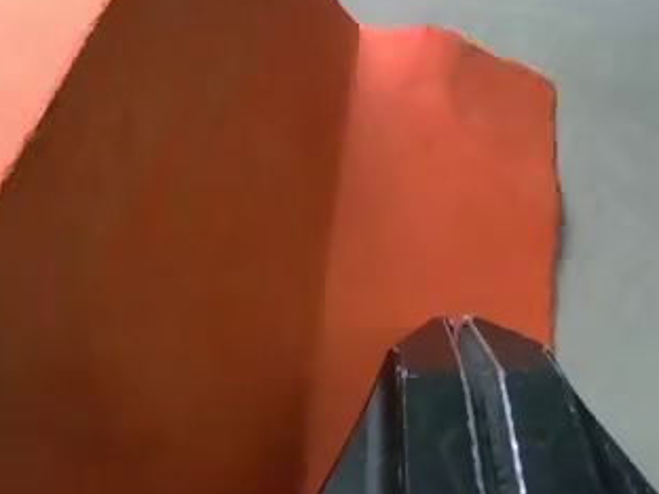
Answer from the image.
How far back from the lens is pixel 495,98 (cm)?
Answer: Around 13.3 cm.
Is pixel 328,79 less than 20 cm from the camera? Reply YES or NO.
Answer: YES.
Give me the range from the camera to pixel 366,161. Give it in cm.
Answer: 12.2 cm, roughly.
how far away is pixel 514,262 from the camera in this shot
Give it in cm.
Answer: 11.4 cm or so.
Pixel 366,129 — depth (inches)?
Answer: 4.9 in.
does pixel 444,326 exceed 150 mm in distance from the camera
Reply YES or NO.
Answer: NO.
